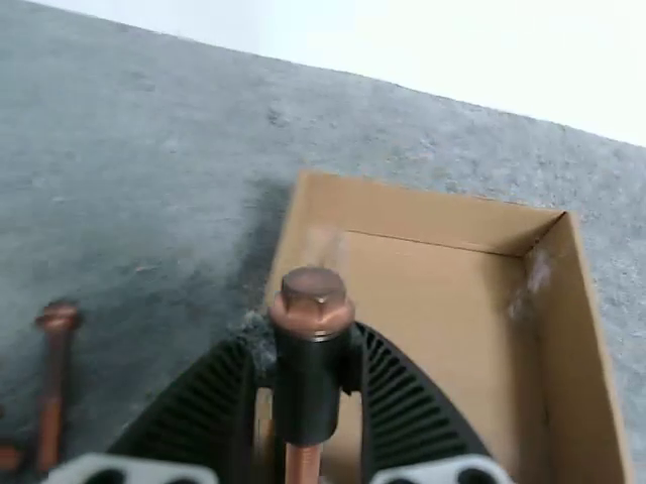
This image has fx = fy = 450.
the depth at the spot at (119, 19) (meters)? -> About 0.427 meters.
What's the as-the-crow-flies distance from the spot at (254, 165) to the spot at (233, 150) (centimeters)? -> About 2.3 centimeters.
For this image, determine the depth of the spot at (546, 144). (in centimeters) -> About 40.4 centimeters.
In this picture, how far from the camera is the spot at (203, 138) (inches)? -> About 13.9 inches.
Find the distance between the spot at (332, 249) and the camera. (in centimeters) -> About 29.9 centimeters.
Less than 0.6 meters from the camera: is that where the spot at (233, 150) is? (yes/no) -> Yes.
